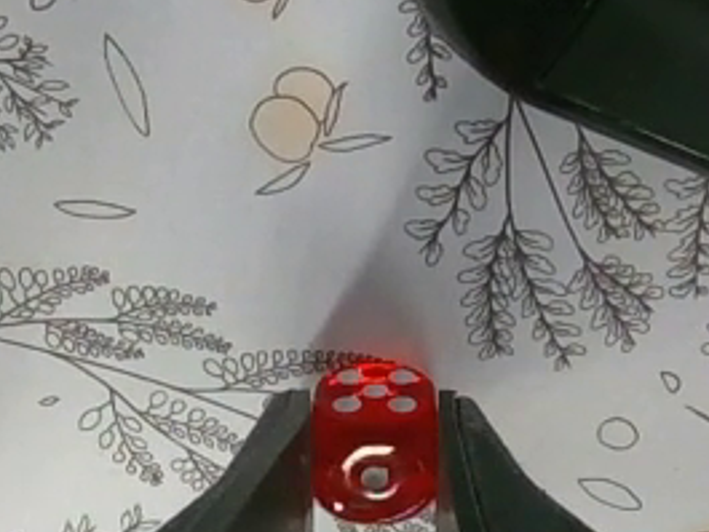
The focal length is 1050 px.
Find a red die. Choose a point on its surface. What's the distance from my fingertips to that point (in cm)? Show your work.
Where the fingertips would meet: pixel (376, 421), depth: about 14.9 cm
Red die: pixel (375, 413), depth: about 14.5 cm
Ahead = object depth - fingertip depth = 14.5 - 14.9 = -0.4 cm
Right of the fingertips: about 0.0 cm
Down from the fingertips: about -0.2 cm
Straight-line distance = sqrt(ahead^2 + right^2 + down^2) = sqrt((-0.4)^2 + 0.0^2 + (-0.2)^2) = 0.4 cm
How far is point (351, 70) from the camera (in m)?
0.138
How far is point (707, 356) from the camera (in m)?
0.157
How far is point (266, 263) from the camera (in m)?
0.151
